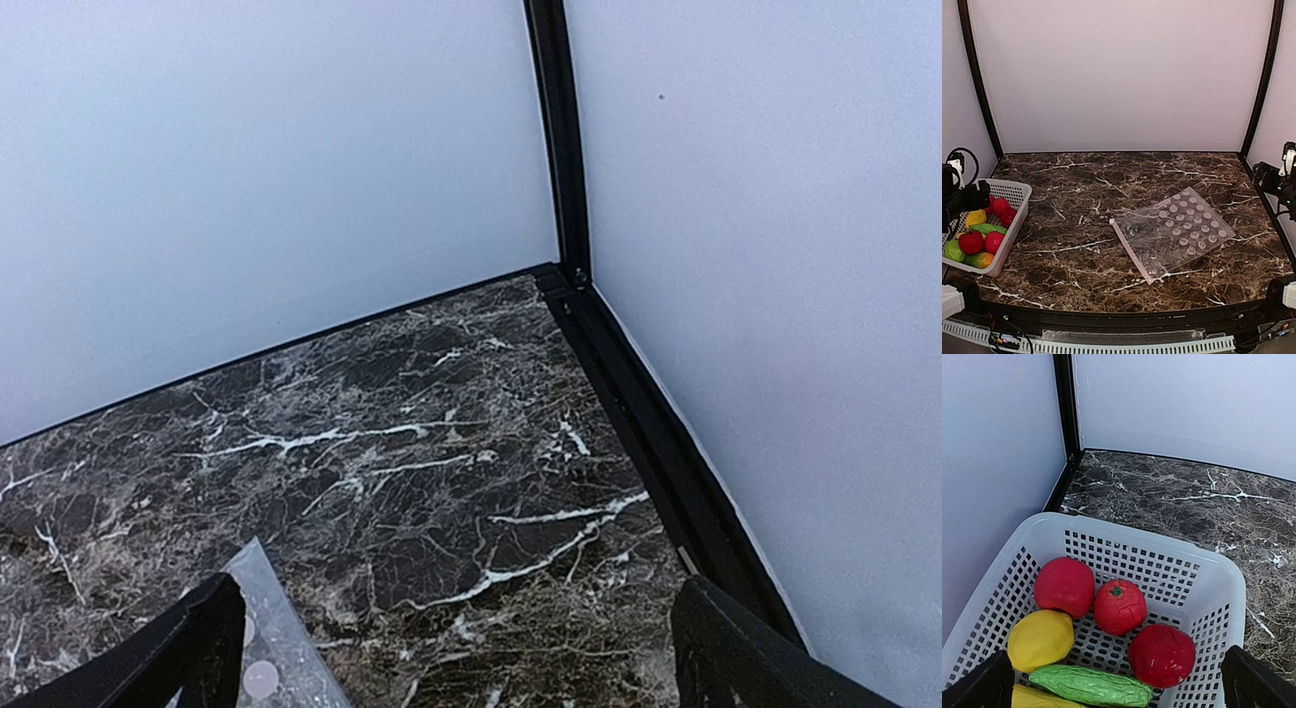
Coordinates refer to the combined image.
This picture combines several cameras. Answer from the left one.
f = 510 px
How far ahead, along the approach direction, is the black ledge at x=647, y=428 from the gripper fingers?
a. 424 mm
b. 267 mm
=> b.
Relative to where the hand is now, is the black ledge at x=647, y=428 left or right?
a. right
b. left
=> a.
